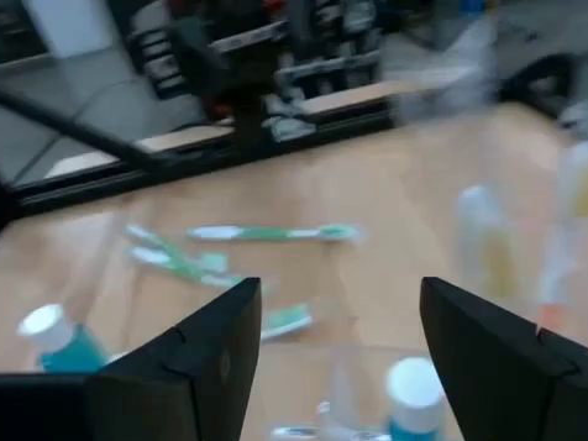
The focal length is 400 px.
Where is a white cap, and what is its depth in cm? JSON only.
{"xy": [46, 326], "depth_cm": 23.7}
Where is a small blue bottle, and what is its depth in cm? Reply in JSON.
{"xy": [73, 353], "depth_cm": 25.2}
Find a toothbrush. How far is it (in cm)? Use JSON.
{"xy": [334, 232], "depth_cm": 38.4}
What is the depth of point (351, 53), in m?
2.123
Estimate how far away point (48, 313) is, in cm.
24.3
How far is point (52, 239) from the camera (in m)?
0.489
